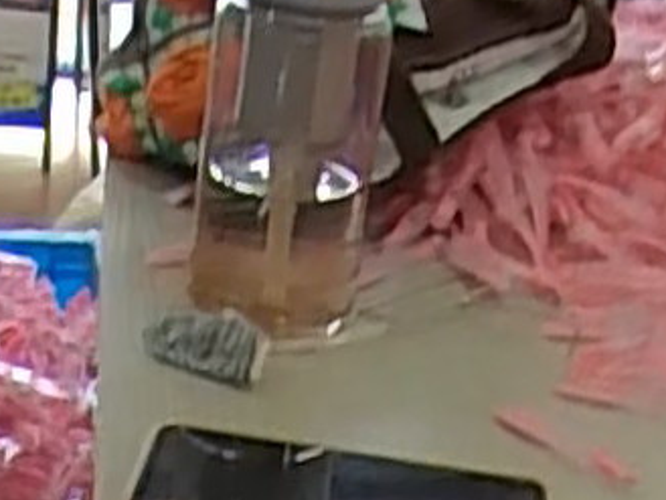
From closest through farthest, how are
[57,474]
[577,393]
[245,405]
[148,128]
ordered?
[245,405], [577,393], [148,128], [57,474]

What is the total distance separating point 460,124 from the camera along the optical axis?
0.861 meters

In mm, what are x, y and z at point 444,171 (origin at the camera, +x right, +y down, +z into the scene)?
(61, -43, 830)

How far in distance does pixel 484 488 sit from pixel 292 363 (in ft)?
0.416

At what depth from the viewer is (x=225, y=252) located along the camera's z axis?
0.708 metres

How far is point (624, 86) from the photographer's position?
895 mm

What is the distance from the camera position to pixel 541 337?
729 mm

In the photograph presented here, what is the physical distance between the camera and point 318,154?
0.685 m

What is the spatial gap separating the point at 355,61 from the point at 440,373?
145 mm

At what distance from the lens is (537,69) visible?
2.889 ft

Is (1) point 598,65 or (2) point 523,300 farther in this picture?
(1) point 598,65

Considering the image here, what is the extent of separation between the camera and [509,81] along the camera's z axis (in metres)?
0.870

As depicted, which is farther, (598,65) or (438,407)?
(598,65)

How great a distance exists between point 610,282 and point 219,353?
236 millimetres

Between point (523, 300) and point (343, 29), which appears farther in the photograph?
point (523, 300)

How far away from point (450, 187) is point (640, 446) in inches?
9.13

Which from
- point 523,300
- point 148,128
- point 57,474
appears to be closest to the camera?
point 523,300

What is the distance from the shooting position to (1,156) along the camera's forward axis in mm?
2896

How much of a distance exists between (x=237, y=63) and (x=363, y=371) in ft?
0.482

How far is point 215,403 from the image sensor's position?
61.0 cm

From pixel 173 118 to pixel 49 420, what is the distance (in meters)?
0.499

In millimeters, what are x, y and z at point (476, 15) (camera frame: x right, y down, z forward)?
(81, -132, 851)

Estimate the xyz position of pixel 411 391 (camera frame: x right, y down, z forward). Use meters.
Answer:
(0.035, 0.062, 0.652)
